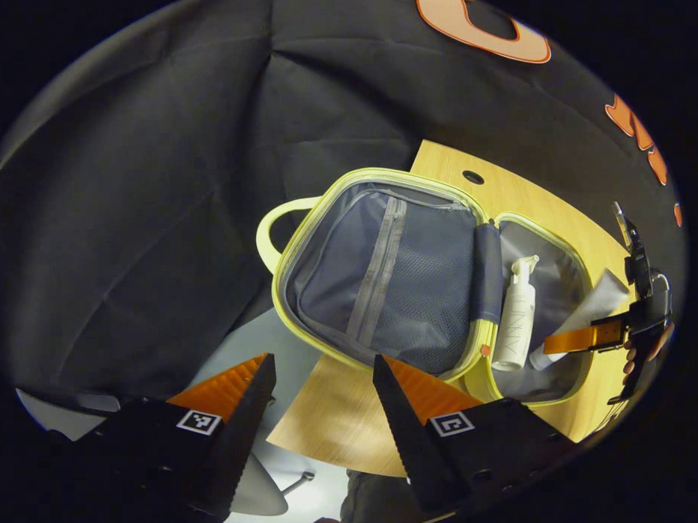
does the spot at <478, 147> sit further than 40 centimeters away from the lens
yes
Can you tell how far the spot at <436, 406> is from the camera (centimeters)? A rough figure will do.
8 centimeters
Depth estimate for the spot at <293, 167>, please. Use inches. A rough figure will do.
26 inches
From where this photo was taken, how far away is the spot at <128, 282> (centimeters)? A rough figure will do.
37 centimeters
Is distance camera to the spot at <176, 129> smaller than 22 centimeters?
no
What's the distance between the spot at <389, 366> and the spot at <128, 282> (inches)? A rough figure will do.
23 inches
